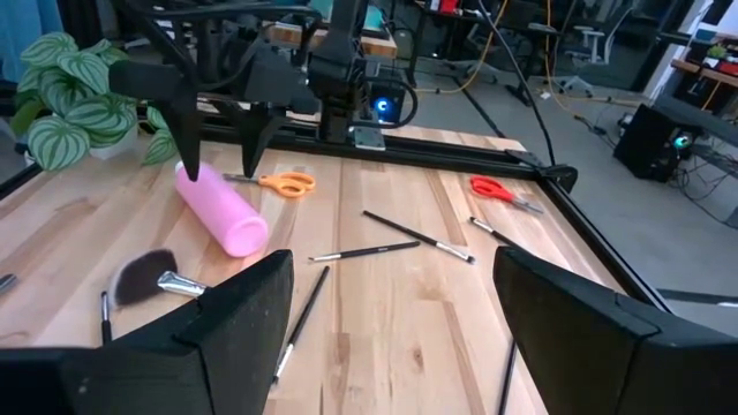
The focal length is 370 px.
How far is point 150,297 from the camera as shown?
333 mm

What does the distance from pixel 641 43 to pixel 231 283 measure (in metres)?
6.071

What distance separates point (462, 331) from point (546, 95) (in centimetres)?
535.3

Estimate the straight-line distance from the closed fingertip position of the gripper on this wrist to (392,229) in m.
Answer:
0.376

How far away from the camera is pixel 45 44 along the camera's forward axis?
44.5 cm

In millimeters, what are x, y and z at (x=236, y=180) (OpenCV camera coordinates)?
(-182, -38, 522)

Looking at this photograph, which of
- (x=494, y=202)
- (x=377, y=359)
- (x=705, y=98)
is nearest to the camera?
(x=377, y=359)

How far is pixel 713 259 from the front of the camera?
7.341 ft

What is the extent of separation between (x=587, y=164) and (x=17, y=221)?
3647 millimetres

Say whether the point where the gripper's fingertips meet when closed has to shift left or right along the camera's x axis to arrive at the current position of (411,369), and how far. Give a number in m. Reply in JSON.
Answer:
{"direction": "right", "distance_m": 0.026}

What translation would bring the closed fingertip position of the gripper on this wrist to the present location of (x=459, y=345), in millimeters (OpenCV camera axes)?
(75, 110, 241)

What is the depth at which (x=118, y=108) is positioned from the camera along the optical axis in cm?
45.8

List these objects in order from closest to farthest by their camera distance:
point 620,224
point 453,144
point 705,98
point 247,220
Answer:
point 247,220 < point 453,144 < point 620,224 < point 705,98

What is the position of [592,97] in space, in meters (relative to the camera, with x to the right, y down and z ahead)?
(2.919, -1.436, 4.865)

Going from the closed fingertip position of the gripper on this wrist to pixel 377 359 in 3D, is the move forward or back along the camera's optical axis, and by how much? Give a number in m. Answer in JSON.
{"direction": "forward", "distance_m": 0.215}

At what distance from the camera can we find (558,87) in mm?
5053

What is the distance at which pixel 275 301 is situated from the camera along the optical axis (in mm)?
90

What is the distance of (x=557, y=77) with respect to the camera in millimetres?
5033

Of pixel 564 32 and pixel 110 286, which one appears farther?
pixel 564 32

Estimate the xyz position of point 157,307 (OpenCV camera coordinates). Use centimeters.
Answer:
(-18.6, 8.8, 33.0)

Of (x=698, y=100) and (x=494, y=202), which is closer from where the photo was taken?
(x=494, y=202)

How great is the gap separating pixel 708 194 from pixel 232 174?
154.97 inches

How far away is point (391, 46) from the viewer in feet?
5.012

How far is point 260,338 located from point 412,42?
5.310 meters

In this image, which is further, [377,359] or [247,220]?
[247,220]

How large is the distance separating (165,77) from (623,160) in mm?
3901

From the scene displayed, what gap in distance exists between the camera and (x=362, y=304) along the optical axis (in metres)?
0.373
